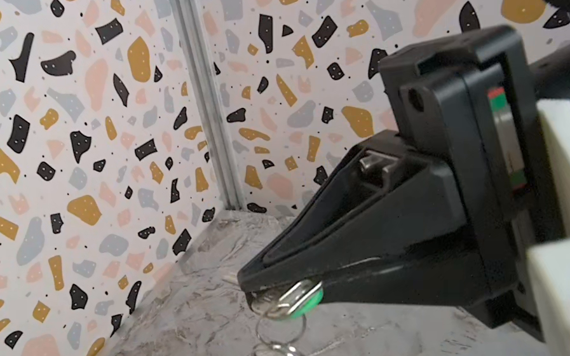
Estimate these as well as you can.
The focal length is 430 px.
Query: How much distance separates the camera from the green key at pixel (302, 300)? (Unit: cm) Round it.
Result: 15 cm
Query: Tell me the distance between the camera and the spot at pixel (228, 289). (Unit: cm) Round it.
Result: 68 cm
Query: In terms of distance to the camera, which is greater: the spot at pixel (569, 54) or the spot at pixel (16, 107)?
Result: the spot at pixel (16, 107)
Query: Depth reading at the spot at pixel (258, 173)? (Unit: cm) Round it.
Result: 91 cm
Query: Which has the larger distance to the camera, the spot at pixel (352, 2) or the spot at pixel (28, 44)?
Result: the spot at pixel (352, 2)
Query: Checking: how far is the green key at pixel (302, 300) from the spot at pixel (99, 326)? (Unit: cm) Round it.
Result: 60 cm
